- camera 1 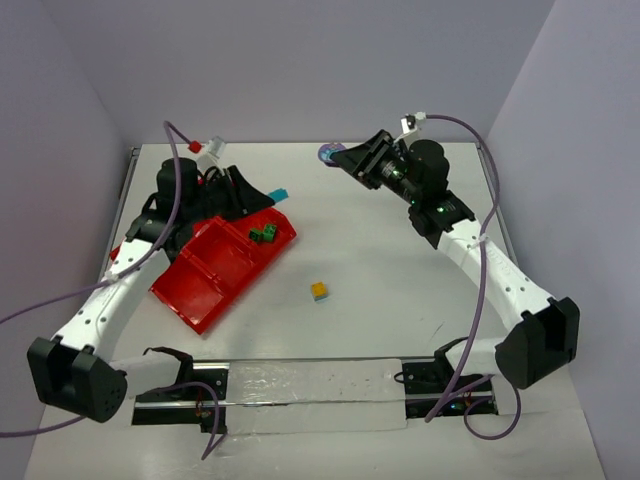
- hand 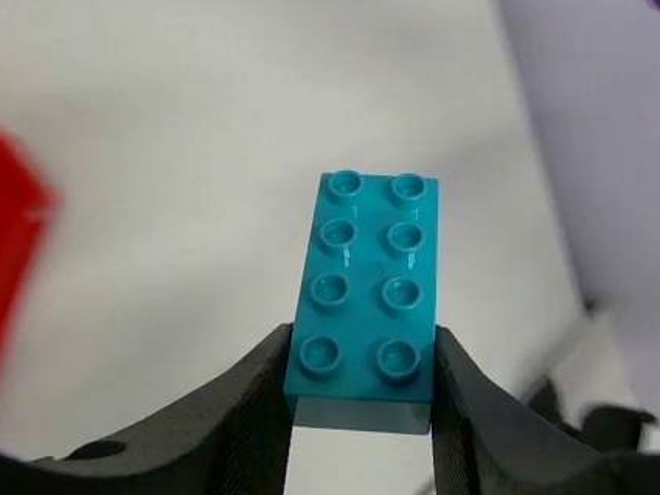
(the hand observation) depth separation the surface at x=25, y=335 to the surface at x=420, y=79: 9.2 inches.
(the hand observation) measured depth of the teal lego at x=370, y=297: 5.4 inches.
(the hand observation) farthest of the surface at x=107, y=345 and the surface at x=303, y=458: The surface at x=303, y=458.
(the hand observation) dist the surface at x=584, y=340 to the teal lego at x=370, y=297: 26.4 inches.
